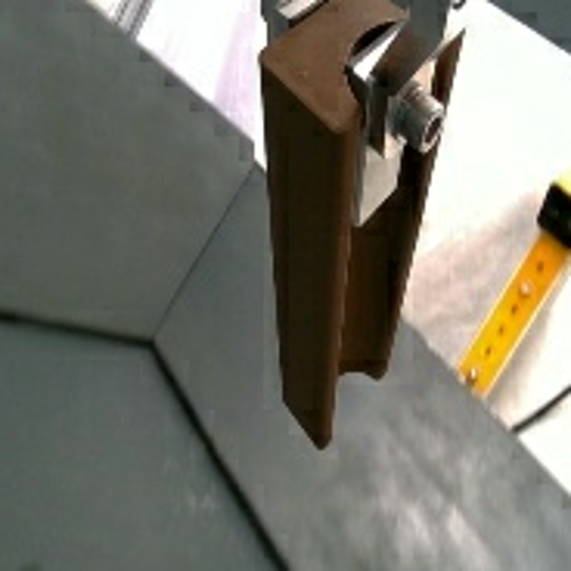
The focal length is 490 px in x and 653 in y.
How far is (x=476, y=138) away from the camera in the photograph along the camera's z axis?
0.538 metres

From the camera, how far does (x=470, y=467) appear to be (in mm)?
384

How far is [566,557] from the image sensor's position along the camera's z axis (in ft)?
1.144

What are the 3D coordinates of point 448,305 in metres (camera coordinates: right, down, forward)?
(0.182, 0.017, 0.536)

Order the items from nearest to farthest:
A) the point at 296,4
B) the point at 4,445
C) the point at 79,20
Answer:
the point at 296,4
the point at 4,445
the point at 79,20

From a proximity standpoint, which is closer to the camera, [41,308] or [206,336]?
[41,308]

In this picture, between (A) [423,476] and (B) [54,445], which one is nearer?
(B) [54,445]

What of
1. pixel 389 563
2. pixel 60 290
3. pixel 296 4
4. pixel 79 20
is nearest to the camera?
pixel 296 4

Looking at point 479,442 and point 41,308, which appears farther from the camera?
point 479,442

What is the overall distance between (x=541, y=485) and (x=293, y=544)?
200mm

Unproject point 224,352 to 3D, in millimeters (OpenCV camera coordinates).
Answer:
(-53, 44, 434)

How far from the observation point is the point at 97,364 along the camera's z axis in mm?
377

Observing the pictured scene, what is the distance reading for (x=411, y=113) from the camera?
0.115 metres

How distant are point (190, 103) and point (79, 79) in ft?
0.430

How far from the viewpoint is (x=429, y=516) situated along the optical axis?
1.184 feet

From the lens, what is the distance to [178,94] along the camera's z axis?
0.486 metres

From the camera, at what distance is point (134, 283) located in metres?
0.426

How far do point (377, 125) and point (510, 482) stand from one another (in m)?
0.333

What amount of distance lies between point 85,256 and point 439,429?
304 millimetres

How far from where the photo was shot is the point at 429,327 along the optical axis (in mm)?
544

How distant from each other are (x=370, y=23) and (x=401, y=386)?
0.329 meters

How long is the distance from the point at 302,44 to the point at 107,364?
310 mm

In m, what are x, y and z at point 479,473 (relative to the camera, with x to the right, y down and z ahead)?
(0.154, 0.112, 0.381)
